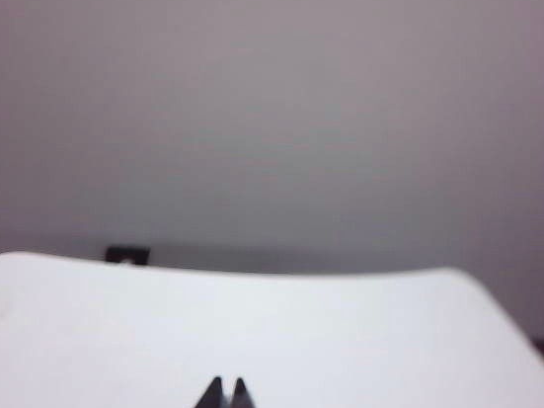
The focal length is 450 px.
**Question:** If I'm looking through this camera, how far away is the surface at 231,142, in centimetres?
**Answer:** 84.6

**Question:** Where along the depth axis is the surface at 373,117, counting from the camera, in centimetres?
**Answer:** 88.8

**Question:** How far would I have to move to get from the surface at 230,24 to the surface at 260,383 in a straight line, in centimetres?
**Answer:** 53.3

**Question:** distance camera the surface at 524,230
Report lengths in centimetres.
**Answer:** 123.6

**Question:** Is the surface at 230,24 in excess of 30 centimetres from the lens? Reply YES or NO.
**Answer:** YES

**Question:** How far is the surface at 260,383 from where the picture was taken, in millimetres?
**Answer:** 460

